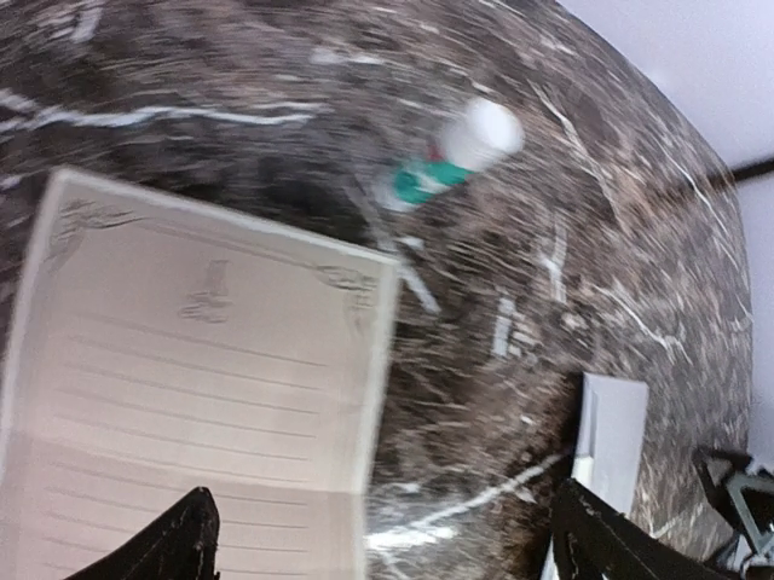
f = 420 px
What's the straight-line gap from fingertip to the small glue stick at (487,133)?
A: 21.9cm
B: 34.7cm
C: 13.8cm
C: 13.8cm
